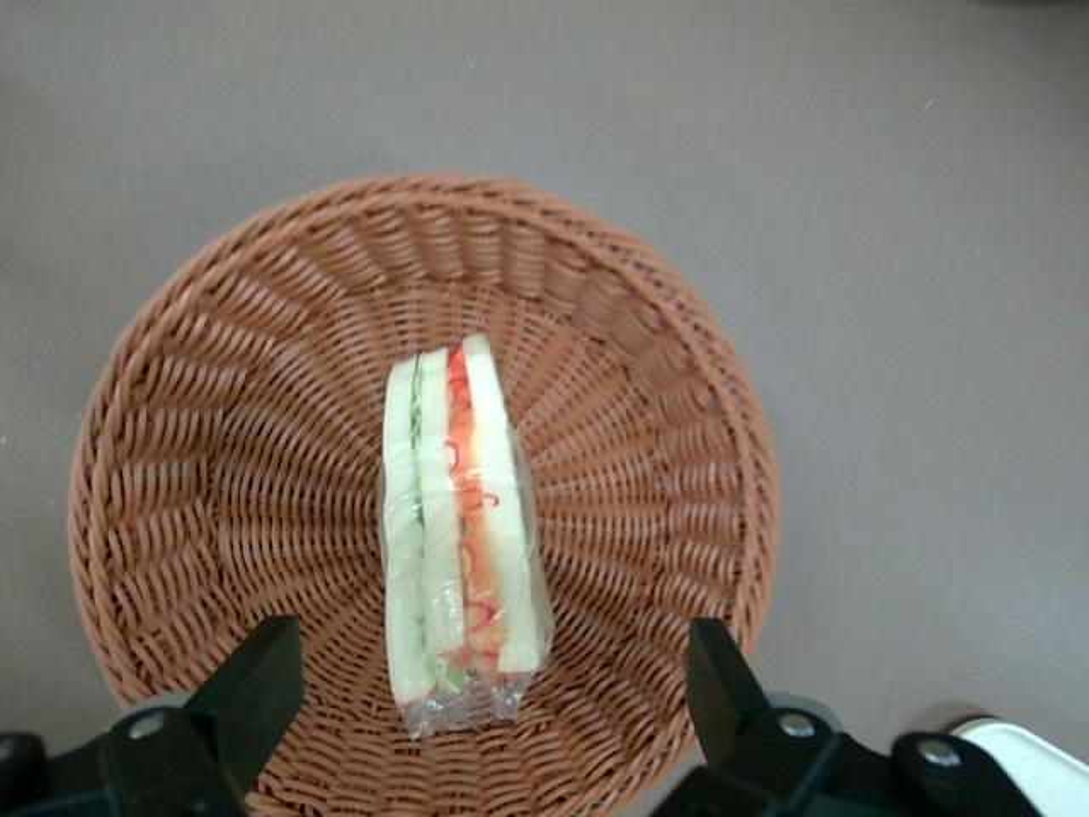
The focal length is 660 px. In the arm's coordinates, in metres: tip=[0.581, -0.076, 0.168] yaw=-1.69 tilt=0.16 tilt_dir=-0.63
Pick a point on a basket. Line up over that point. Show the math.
Basket: at (225, 509)
Going straight down, the gripper lands at: (498, 570)
Offset right in the image ≈ -0.128 m
Offset up in the image ≈ 0.006 m
Image right, in the arm's axes = (cos(yaw), sin(yaw)) = (cos(-1.69), sin(-1.69)) = (-0.119, -0.993)
Image up, in the arm's axes = (-sin(yaw), cos(yaw)) = (0.993, -0.119)
Move = offset right × image right + offset up × image up = -0.128 × (-0.119, -0.993) + 0.006 × (0.993, -0.119) = (0.021, 0.126) m
New position = tip + move = (0.581, -0.076) + (0.021, 0.126) = (0.602, 0.050) m
Length of the move = √(0.021² + 0.126²) = 0.128 m
Lined up already (within 0.02 m)? 0.128 ≥ 0.02, so no
